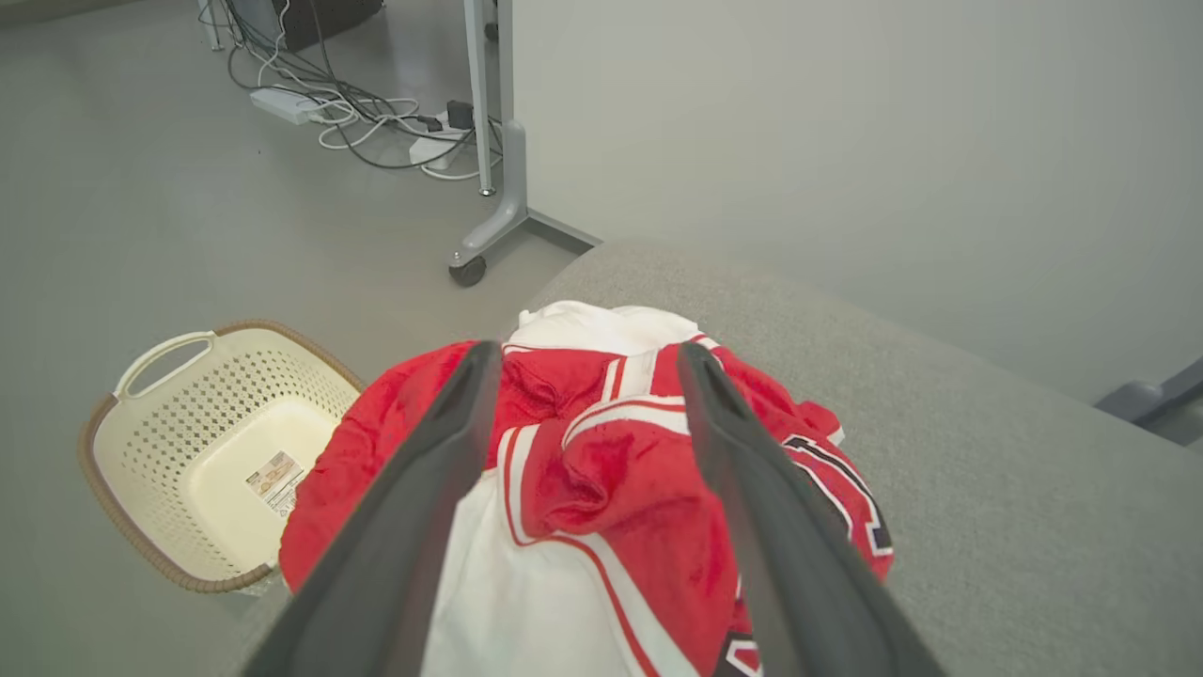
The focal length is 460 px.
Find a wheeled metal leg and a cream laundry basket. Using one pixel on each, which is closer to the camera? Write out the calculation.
Wheeled metal leg: pixel (490, 227), depth ≈ 84.7 cm
Cream laundry basket: pixel (112, 414), depth ≈ 47.0 cm
Comparison: 47.0 < 84.7
Closer: cream laundry basket
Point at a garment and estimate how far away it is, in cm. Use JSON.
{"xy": [601, 471], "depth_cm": 15.9}
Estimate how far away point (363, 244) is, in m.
0.898
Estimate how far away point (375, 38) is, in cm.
152.6
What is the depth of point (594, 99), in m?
0.678
